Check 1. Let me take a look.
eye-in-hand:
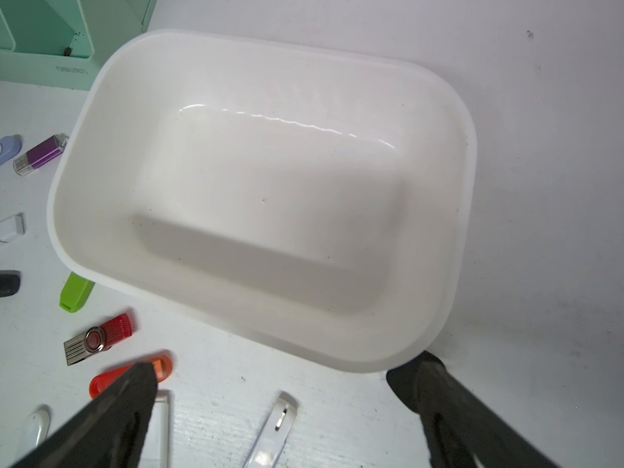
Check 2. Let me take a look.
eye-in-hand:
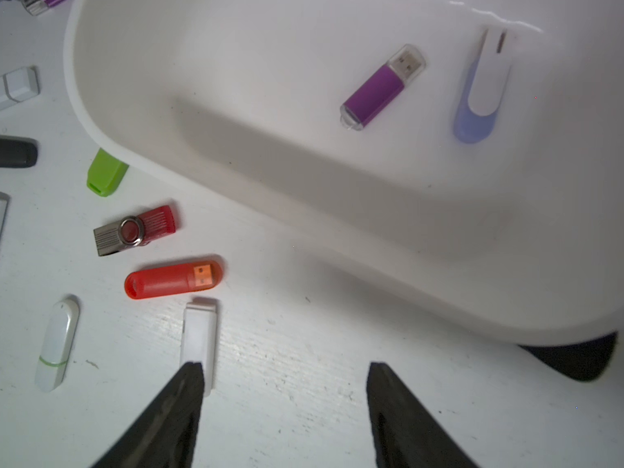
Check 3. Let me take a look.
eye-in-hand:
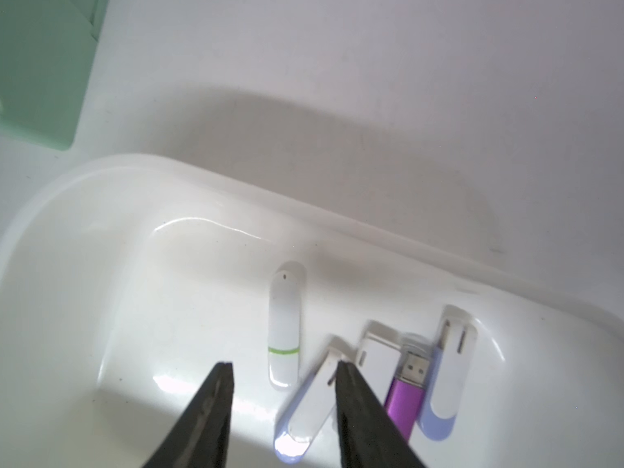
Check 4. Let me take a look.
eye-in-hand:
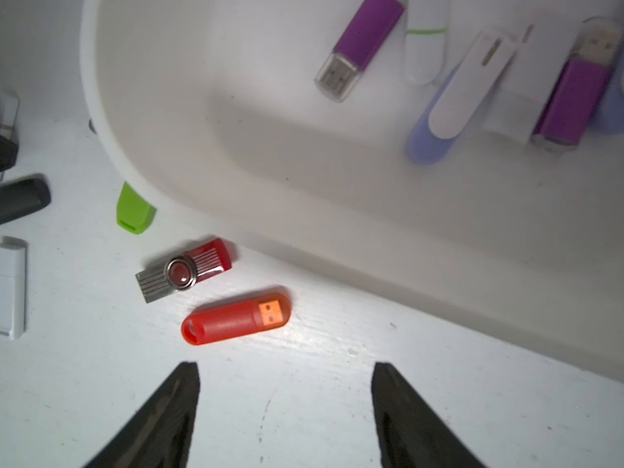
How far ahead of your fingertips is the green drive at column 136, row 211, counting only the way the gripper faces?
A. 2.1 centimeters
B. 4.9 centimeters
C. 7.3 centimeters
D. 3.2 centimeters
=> C
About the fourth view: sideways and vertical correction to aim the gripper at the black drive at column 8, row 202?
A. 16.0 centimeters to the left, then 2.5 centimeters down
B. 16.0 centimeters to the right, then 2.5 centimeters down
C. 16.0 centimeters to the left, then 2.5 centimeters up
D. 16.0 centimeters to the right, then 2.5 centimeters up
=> C
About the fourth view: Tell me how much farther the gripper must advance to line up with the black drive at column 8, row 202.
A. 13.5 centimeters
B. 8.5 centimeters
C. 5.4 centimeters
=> B
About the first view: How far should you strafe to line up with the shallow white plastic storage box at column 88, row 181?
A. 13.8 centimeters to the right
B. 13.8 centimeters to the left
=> B
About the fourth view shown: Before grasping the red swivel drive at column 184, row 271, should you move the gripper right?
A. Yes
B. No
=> B
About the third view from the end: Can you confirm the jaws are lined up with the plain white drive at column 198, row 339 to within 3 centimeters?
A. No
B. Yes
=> A
